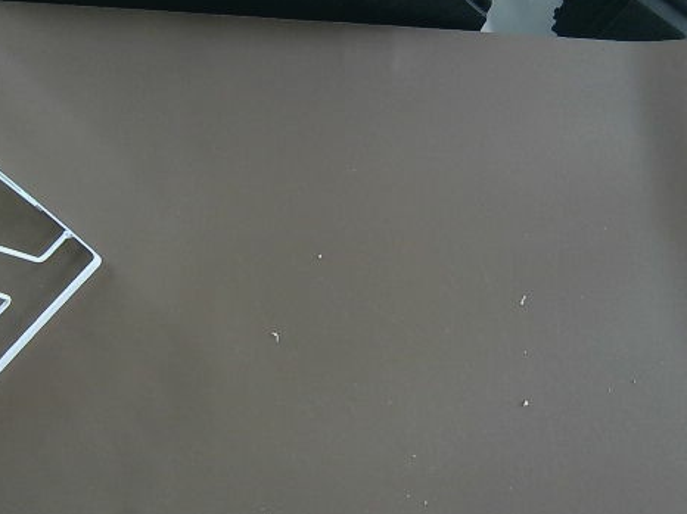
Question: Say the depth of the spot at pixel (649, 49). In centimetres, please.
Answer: Approximately 53.4 cm.

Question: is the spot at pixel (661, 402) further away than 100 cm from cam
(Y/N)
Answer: N.

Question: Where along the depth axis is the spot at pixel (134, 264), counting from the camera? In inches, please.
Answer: Approximately 18.1 in.

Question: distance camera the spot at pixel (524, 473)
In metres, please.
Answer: Approximately 0.465 m.

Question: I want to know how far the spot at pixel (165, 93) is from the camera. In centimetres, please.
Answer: Approximately 48.6 cm.

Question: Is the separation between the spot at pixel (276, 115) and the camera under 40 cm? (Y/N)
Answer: N.

